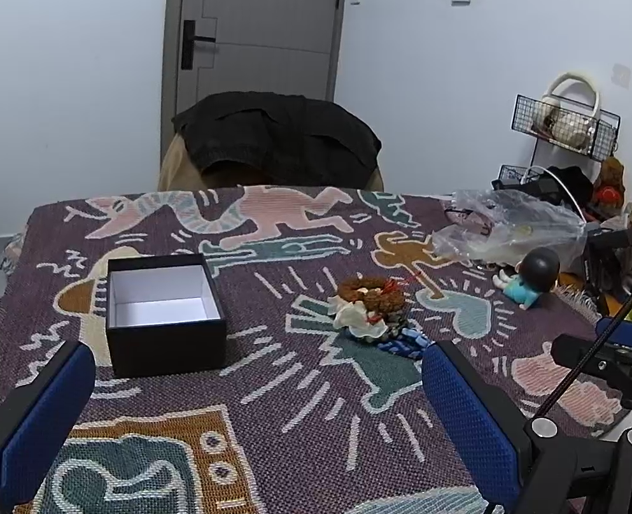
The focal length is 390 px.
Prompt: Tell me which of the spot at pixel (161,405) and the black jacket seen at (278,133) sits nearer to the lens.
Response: The spot at pixel (161,405)

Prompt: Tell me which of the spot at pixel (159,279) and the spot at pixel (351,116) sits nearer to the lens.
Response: The spot at pixel (159,279)

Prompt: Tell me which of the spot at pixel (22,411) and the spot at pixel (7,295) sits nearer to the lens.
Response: The spot at pixel (22,411)

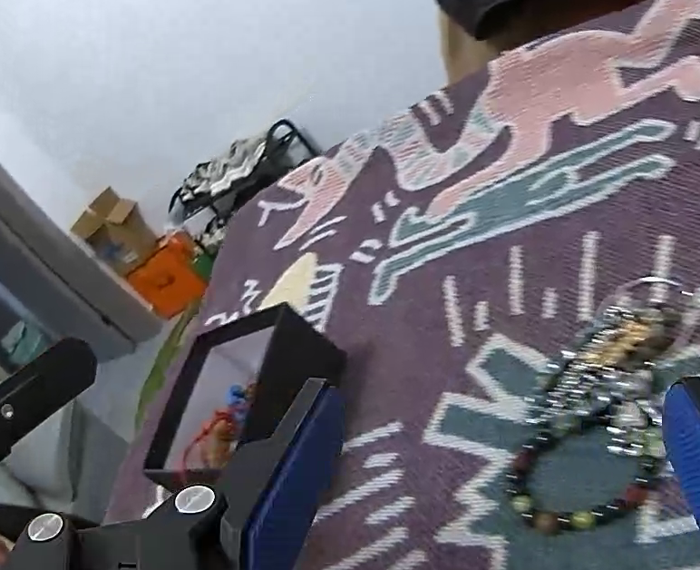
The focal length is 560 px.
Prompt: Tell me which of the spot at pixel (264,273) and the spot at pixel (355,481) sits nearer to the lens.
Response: The spot at pixel (355,481)

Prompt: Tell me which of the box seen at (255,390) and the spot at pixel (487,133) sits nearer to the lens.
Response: The box seen at (255,390)

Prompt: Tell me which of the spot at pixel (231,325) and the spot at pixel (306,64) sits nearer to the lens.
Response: The spot at pixel (231,325)

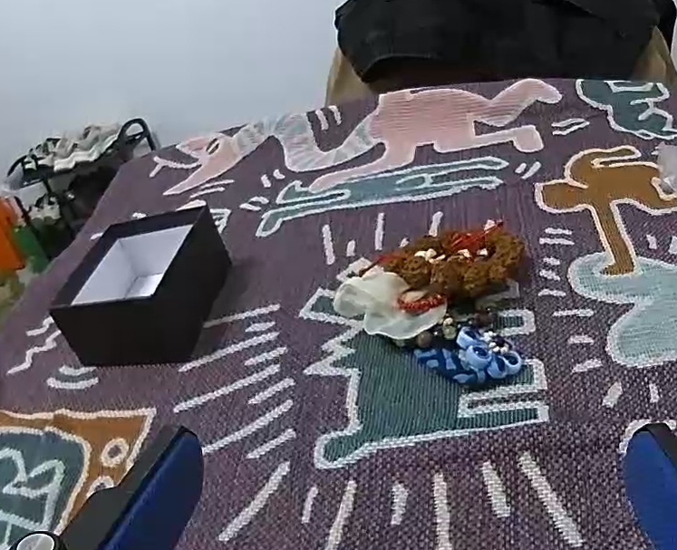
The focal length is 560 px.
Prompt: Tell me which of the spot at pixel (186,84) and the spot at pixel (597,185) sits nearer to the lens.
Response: The spot at pixel (597,185)

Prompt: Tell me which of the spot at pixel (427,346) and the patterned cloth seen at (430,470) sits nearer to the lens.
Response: The patterned cloth seen at (430,470)

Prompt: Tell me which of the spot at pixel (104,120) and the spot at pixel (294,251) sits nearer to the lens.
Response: The spot at pixel (294,251)

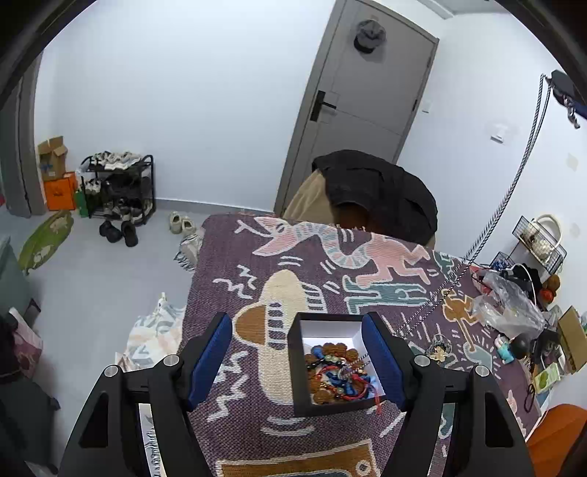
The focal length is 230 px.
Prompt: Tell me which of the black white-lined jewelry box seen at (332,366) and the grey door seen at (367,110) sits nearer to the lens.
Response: The black white-lined jewelry box

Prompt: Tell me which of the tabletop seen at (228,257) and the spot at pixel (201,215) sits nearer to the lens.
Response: The tabletop seen at (228,257)

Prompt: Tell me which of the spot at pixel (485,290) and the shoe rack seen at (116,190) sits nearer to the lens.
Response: The spot at pixel (485,290)

